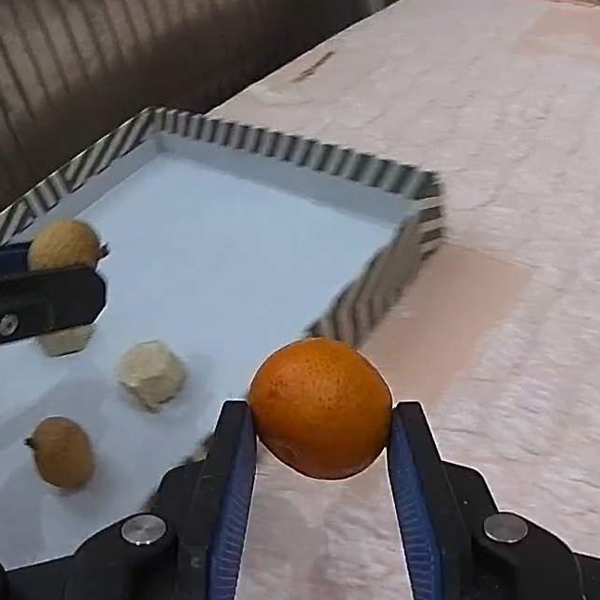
Which direction, right or left as seen in the image, should the brown fruit at pixel (61, 448) be nudged to get it farther from the orange-brown stemmed fruit at pixel (318, 402)?
Answer: Left.
Should a planner that only sees the right half of the picture be able to grasp the brown fruit at pixel (61, 448)?
Answer: No.
If the two were slid sideways, each keeping its distance from the camera, until they overlapped in the picture, which of the orange-brown stemmed fruit at pixel (318, 402) or the brown fruit at pixel (61, 448) would be on top?
Answer: The orange-brown stemmed fruit.
